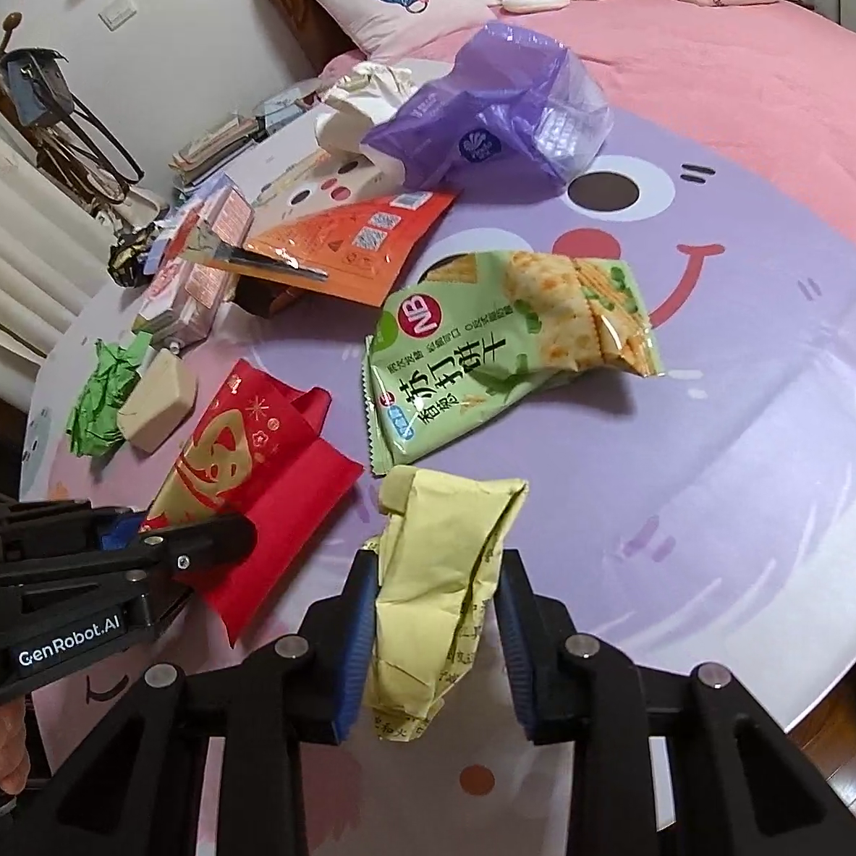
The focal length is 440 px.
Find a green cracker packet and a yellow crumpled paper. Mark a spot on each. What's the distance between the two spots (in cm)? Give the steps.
Green cracker packet: pixel (509, 334), depth: about 16.2 cm
Yellow crumpled paper: pixel (443, 566), depth: about 10.5 cm
Gap in the image plane: about 7.5 cm
Depth gap = 16.2 - 10.5 = 5.7 cm
Total distance = sqrt(gap in the image plane^2 + depth gap^2) = sqrt(7.5^2 + 5.7^2) = 9.4 cm
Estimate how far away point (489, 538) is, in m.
0.110
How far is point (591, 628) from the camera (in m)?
0.130
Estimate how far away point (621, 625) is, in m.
0.127
